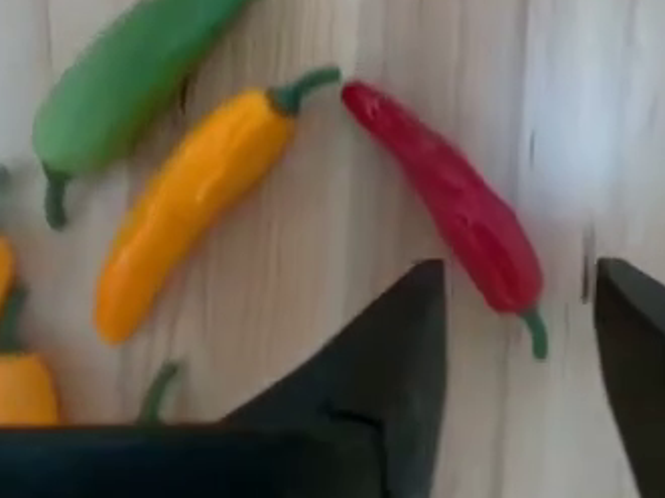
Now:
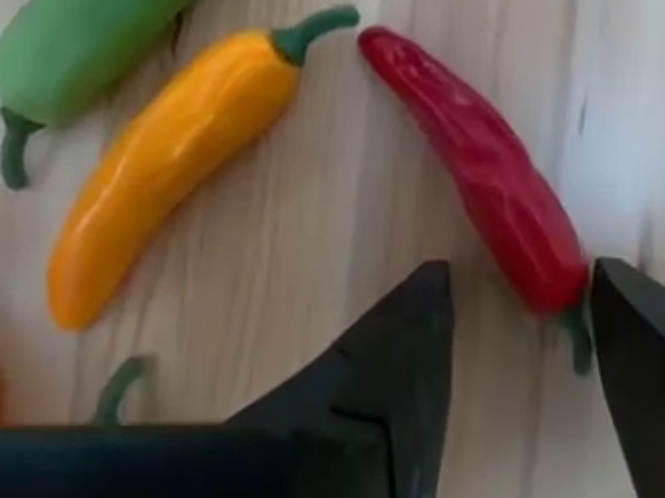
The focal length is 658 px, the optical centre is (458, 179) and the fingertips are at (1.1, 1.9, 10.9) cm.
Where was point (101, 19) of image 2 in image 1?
[126, 87]
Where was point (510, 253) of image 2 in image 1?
[476, 266]
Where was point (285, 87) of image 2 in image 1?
[283, 136]
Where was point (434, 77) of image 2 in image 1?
[406, 125]
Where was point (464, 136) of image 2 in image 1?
[433, 174]
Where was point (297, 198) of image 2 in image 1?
[297, 221]
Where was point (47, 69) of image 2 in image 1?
[83, 131]
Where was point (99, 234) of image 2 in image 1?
[136, 266]
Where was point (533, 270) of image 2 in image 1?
[496, 279]
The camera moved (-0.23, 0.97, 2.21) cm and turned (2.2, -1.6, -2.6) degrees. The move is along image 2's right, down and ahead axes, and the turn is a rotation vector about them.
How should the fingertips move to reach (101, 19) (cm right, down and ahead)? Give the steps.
Same point in image 1: (126, 87)
Lens distortion: small
Corrected for the turn = (126, 87) rotated by (-2.2, 1.6, 2.6) degrees = (154, 99)
Disparity in y = 99 - 19 = 80 px
Pixels from centre = 99 - 179 = -80 px
Depth = (focal length × move down - pixels from centre × move ahead) / disparity = (658 × 0.97 - (-80) × 2.21) / 80 = (638.26 - (-176.8)) / 80 = 815.06 / 80 = 10.2 cm
Right of the camera = (x - centre x) × depth / focal length = (101 - 458) × 10.2 / 658 = -5.5 cm
Down from the camera = (y - centre y) × depth / focal length = (19 - 179) × 10.2 / 658 = -2.5 cm
From the fingertips = (right, down, depth) - fingertips = (-5.5, -2.5, 10.2) - (1.1, 1.9, 10.9) = (-6.6, -4.4, -0.7) cm
If I closed now, would that point be between the fingertips? no
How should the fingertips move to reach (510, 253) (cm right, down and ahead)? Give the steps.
Same point in image 1: (476, 266)
Lens distortion: small
Corrected for the turn = (476, 266) rotated by (-2.2, 1.6, 2.6) degrees = (490, 293)
Disparity in y = 293 - 253 = 40 px
Pixels from centre = 293 - 179 = 114 px
Depth = (focal length × move down - pixels from centre × move ahead) / disparity = (658 × 0.97 - 114 × 2.21) / 40 = (638.26 - 251.94) / 40 = 386.32 / 40 = 9.7 cm
Right of the camera = (x - centre x) × depth / focal length = (510 - 458) × 9.7 / 658 = 0.8 cm
Down from the camera = (y - centre y) × depth / focal length = (253 - 179) × 9.7 / 658 = 1.1 cm
From the fingertips = (right, down, depth) - fingertips = (0.8, 1.1, 9.7) - (1.1, 1.9, 10.9) = (-0.3, -0.8, -1.2) cm
If I closed now, would that point be between the fingertips? maybe
